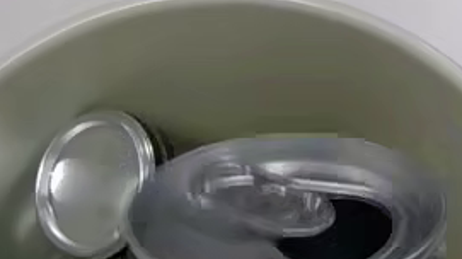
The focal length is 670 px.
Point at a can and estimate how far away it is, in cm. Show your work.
Location: (84, 189)
Opposite edges: (60, 249), (123, 113)
Span in pixels = √((123 − 60)² + (249 − 113)²) = 150 px
Real span ≈ 4.9 cm
Distance = focal length × real span ÷ span in pixels = 670 × 4.9 ÷ 150 = 21.9 cm
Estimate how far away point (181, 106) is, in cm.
24.5
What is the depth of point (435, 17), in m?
0.483
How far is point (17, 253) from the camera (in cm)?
24.4
